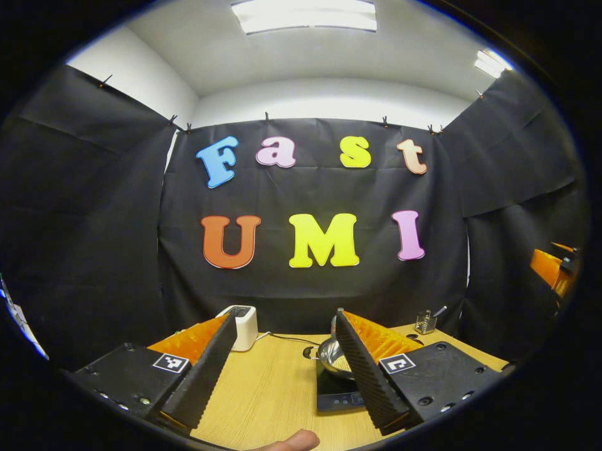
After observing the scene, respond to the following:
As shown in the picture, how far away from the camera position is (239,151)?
1056mm

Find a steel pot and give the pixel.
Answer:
(330, 358)

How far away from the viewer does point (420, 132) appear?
1.090 m

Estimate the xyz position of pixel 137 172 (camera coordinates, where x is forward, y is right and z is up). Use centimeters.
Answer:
(77.9, -87.4, 33.4)

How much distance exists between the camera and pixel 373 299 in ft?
2.904

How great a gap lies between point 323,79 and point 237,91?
959 mm

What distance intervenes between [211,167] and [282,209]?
514 millimetres

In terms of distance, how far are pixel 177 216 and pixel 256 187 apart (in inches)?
18.70

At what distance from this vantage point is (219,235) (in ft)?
3.119

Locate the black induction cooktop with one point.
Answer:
(334,393)

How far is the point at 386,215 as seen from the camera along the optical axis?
98.3 cm

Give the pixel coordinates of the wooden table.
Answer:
(268, 388)

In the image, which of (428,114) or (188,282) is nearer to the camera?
(188,282)

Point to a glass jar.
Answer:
(426, 321)

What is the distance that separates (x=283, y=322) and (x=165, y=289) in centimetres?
65.0

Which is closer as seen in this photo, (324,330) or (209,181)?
(324,330)

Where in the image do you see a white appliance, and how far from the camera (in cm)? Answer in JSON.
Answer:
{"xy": [244, 325], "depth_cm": 57.9}

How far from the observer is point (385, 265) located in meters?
0.927

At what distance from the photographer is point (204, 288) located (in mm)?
872

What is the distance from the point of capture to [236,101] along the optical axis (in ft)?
5.194

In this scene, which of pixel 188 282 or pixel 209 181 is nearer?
pixel 188 282

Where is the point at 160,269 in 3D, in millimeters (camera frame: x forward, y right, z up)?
(851, -744, -260)
